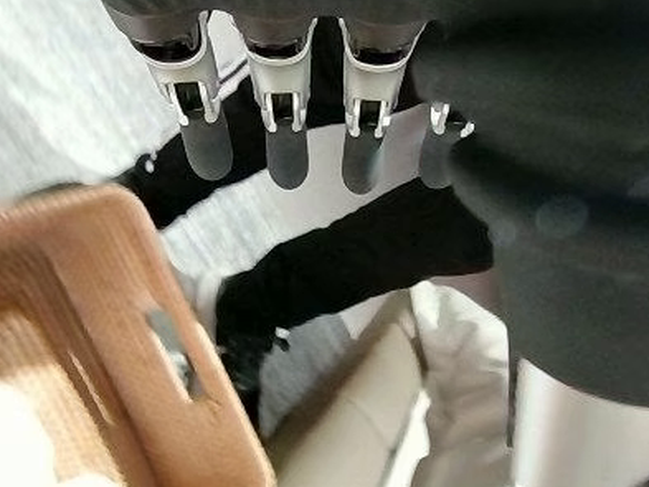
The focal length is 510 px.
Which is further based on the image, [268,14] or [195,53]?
[195,53]

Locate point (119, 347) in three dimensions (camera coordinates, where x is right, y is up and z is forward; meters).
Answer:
(-0.157, -0.080, 0.387)

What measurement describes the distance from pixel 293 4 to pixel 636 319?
0.225ft

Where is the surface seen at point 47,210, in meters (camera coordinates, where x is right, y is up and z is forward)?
(-0.176, 0.021, 0.328)

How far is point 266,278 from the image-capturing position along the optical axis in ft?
2.228

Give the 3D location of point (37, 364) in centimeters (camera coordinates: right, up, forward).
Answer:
(-22.0, -9.2, 38.5)

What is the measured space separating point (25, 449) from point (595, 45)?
0.359 meters

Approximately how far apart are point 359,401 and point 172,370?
258 mm

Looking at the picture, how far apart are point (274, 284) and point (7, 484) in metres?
0.419

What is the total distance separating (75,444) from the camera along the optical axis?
381mm

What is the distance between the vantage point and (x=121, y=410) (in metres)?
0.395

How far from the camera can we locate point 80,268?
38.1 cm

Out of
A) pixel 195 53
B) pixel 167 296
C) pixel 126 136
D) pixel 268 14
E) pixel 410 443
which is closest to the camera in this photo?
pixel 268 14

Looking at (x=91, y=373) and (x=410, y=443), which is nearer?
(x=91, y=373)

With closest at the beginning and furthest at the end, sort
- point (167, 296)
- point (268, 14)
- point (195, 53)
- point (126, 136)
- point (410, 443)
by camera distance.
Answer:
point (268, 14), point (195, 53), point (167, 296), point (410, 443), point (126, 136)

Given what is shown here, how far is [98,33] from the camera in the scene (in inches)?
31.86

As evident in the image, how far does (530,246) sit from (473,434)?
56.1 cm

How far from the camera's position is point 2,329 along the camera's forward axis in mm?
377

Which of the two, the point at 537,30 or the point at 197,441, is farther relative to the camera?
the point at 197,441

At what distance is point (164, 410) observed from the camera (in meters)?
0.386

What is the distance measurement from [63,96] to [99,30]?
177 millimetres

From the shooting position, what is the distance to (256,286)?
0.687 metres

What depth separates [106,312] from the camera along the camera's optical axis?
38.3 centimetres
